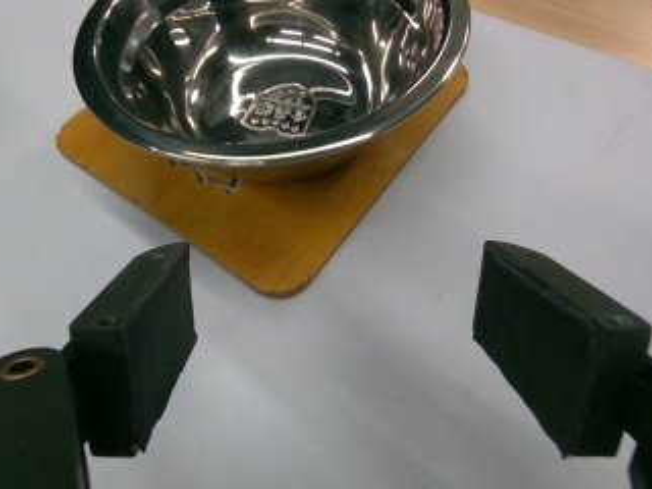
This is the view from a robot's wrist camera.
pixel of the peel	not found
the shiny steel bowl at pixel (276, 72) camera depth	203 millimeters
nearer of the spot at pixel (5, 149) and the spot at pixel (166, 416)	the spot at pixel (166, 416)
